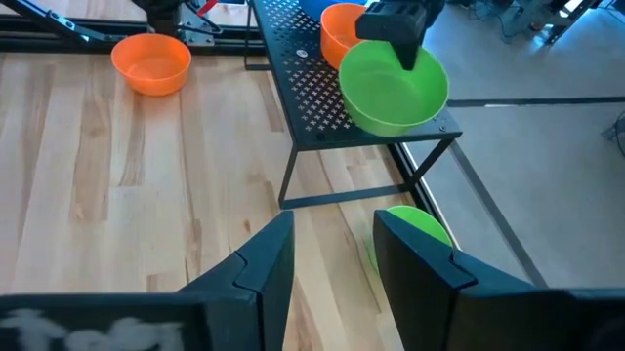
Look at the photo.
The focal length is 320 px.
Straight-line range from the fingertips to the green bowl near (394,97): 0.309 m.
